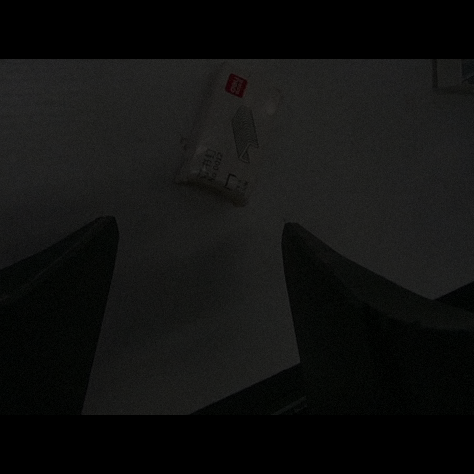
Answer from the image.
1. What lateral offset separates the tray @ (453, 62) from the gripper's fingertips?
It's 15.2 centimetres to the right.
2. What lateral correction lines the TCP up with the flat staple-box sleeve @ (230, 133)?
For the flat staple-box sleeve @ (230, 133): 1.2 centimetres to the right.
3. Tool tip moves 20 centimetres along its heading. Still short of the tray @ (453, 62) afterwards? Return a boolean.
false
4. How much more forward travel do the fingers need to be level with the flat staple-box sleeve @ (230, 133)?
4.2 centimetres more.
